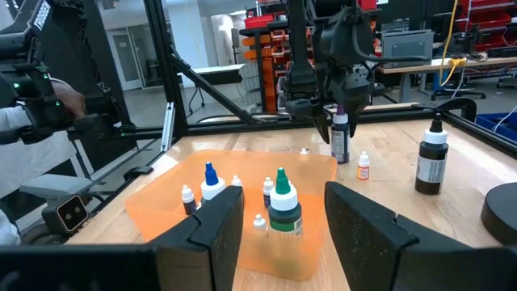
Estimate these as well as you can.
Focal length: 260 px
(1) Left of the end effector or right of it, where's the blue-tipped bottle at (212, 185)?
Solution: Left
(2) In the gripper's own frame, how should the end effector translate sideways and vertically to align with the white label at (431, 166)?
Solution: Right: 23.9 cm and down: 10.4 cm
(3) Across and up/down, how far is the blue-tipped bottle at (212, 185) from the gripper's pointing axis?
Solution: Left: 6.3 cm and down: 9.1 cm
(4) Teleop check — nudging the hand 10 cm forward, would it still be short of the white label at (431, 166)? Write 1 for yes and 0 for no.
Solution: 1
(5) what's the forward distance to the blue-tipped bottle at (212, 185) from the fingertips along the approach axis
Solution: 16.8 cm
